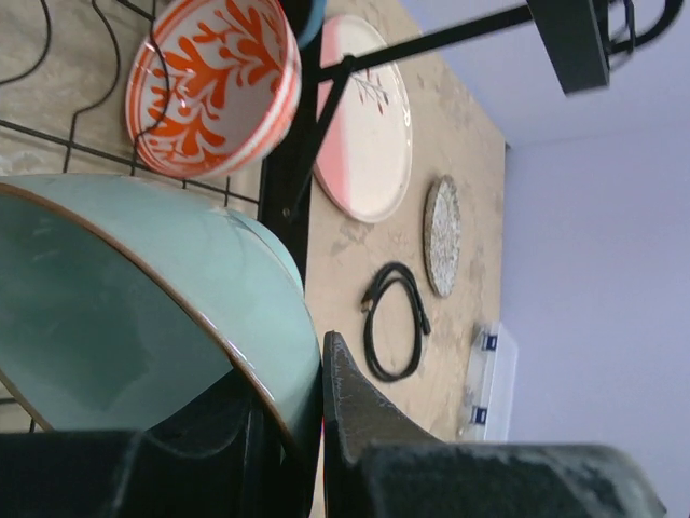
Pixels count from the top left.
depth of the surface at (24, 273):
5in
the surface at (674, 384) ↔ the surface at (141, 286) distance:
37in
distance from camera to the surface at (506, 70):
29in
